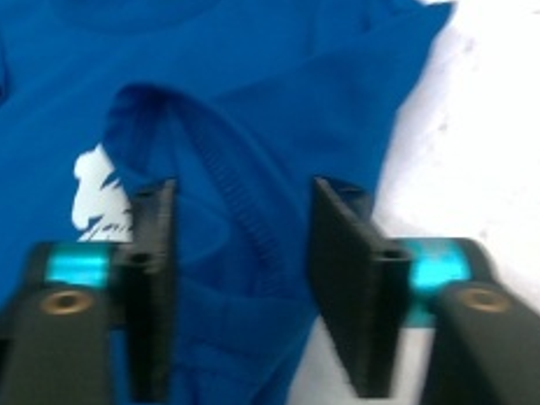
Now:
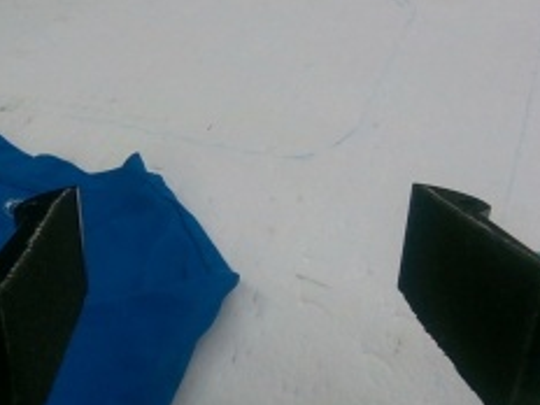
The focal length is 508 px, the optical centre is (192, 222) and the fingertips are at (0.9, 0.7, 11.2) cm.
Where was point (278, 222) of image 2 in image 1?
out of view
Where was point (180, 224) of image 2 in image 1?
out of view
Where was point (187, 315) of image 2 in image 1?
[378, 70]
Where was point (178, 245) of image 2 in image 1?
out of view
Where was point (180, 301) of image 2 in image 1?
[368, 55]
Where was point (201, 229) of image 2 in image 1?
out of view
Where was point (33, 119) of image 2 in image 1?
out of view
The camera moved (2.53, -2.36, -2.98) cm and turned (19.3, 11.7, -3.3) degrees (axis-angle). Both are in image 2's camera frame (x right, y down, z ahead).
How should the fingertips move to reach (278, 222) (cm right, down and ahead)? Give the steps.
Match in image 1: out of view, so can't triangulate
Depth by eye ~ 22.4 cm
Right of the camera = (x - centre x) * depth / focal length = (278 - 192) * 22.4 / 508 = 3.8 cm
Down from the camera = (y - centre y) * depth / focal length = (222 - 222) * 22.4 / 508 = 0.0 cm
Offset = (right, down, depth) - fingertips = (3.8, 0.0, 22.4) - (0.9, 0.7, 11.2) = (2.9, -0.7, 11.2) cm
Between the fingers? no
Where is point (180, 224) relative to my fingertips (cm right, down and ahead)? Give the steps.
Match in image 1: out of view, so can't triangulate
Depth by eye ~ 22.0 cm
Right of the camera = (x - centre x) * depth / focal length = (180 - 192) * 22.0 / 508 = -0.5 cm
Down from the camera = (y - centre y) * depth / focal length = (224 - 222) * 22.0 / 508 = 0.1 cm
Offset = (right, down, depth) - fingertips = (-0.5, 0.1, 22.0) - (0.9, 0.7, 11.2) = (-1.4, -0.6, 10.8) cm
Between the fingers? no
